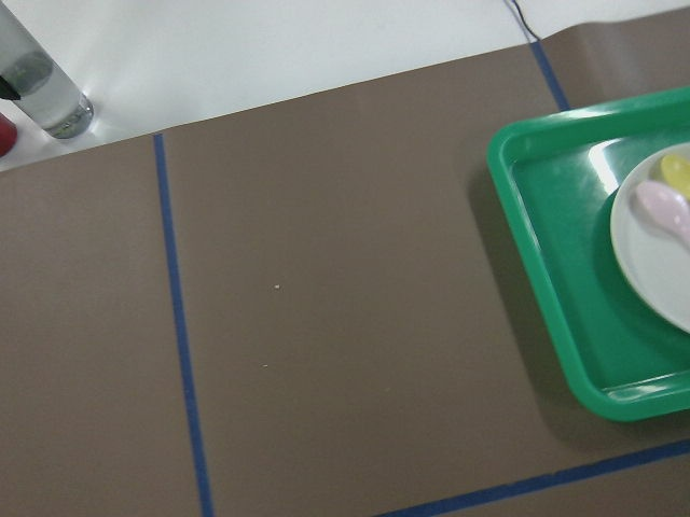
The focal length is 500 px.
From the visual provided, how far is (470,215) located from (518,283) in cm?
7.4

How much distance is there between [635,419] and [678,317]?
0.097 m

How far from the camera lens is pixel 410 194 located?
18.46 inches

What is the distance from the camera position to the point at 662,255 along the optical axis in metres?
0.414

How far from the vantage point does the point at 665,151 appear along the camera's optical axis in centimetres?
43.4

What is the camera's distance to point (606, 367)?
0.398 meters

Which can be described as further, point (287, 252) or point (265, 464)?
point (287, 252)

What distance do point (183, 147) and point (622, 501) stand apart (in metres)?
0.494

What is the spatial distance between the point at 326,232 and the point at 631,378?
0.280 metres

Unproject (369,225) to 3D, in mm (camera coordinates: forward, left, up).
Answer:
(463, -22, 32)

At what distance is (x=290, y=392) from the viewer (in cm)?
42.1

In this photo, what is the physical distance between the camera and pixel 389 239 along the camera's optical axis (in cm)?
45.6

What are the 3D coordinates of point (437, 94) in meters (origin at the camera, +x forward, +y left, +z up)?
(0.502, -0.092, 0.167)

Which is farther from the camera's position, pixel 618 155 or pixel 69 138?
pixel 69 138

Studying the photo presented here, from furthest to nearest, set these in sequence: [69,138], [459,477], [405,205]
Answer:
[69,138] → [405,205] → [459,477]

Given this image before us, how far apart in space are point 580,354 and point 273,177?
1.038 feet

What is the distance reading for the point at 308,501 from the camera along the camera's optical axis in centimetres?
39.3

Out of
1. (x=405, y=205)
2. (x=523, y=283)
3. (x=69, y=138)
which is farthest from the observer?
(x=69, y=138)

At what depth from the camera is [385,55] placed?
1.796 feet

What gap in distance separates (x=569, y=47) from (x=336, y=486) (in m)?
0.470

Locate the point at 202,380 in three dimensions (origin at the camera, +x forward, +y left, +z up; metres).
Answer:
(0.432, 0.123, -0.104)

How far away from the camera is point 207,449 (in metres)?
0.413
